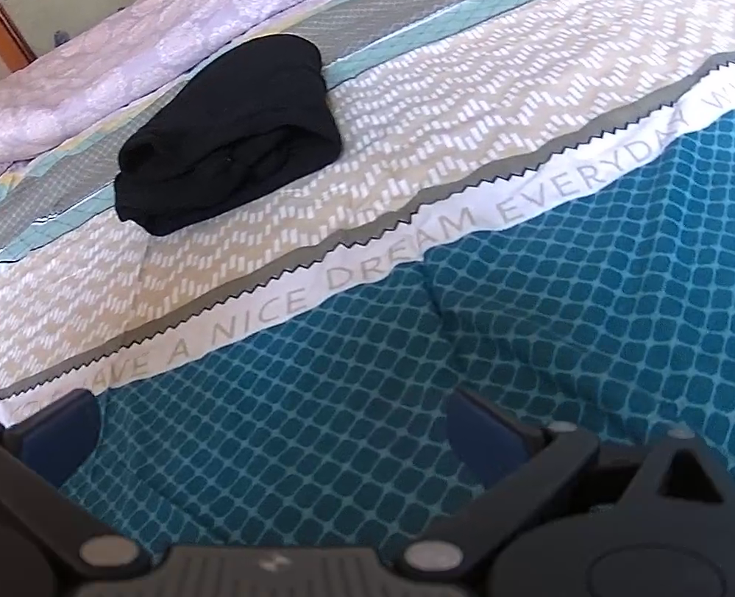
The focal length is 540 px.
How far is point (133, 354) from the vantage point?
13.23 inches

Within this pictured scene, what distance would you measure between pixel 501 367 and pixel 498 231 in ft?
0.298

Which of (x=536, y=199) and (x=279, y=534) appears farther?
(x=536, y=199)

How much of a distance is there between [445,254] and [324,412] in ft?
0.330

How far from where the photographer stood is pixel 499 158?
1.093 feet

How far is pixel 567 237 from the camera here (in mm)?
262

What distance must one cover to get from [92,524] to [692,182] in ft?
0.949

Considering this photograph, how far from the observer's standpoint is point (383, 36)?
59.3 cm

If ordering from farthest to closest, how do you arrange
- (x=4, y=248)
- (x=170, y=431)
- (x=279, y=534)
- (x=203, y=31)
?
(x=203, y=31)
(x=4, y=248)
(x=170, y=431)
(x=279, y=534)

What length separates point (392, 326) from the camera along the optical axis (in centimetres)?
26.1

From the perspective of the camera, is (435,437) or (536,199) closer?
(435,437)

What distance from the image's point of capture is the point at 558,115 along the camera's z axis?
34.1cm

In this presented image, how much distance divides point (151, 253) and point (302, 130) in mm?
166

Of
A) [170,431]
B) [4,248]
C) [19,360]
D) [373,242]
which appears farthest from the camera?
[4,248]

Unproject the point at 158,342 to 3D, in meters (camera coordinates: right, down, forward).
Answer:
(-0.133, 0.030, 0.335)

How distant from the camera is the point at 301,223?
366 millimetres

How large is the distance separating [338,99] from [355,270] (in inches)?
10.45

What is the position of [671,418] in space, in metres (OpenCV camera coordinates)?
(0.107, 0.042, 0.168)

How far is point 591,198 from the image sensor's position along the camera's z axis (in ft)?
0.909

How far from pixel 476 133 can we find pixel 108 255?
352mm

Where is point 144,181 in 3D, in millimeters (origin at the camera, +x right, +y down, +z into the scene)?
(-181, -96, 418)

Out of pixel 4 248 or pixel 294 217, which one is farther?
pixel 4 248

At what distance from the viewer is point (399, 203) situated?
0.342 m
